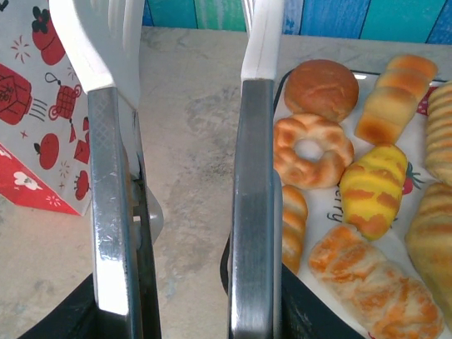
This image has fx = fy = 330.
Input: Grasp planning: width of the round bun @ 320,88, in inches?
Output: 3.6in.
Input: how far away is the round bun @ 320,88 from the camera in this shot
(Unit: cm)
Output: 41.2cm.
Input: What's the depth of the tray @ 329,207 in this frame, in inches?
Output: 14.5in.
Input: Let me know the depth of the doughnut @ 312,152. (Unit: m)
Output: 0.408m.
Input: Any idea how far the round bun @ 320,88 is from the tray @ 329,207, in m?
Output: 0.150m.
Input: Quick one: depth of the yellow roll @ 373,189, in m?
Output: 0.333m.
